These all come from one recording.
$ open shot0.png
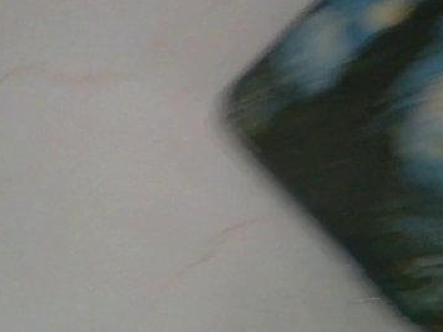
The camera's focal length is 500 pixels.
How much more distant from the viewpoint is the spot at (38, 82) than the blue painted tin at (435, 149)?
About 12.6 cm further away.

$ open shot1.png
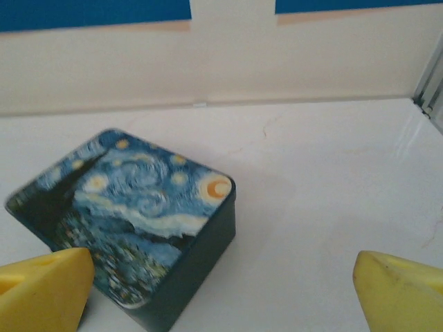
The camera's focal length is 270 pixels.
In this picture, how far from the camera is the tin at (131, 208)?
Estimated at 22.5 cm.

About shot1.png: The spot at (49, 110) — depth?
Looks like 52.3 cm.

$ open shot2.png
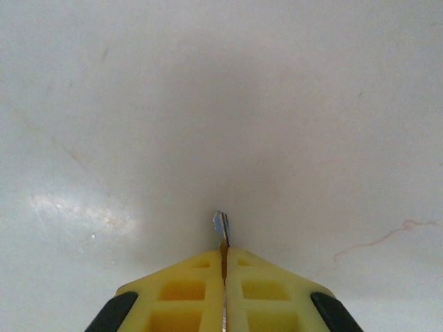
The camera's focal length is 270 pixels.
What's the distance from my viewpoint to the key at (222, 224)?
Roughly 9.6 cm.

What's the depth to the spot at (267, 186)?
Looks like 9.5 cm.

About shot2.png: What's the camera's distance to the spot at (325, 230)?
10.0 cm from the camera.

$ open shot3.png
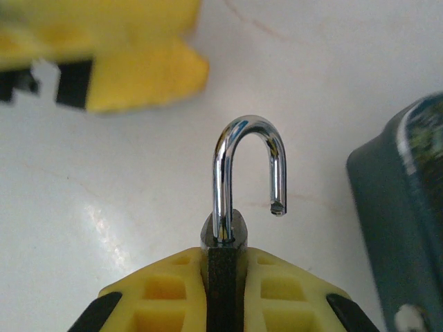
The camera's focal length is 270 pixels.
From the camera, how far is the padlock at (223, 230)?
It's roughly 7.3 cm from the lens.

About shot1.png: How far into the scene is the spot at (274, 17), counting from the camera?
Around 40.4 cm.

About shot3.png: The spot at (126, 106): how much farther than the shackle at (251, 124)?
The gap is 6.0 cm.

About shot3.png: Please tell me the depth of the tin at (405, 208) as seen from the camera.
I'd say 9.0 cm.

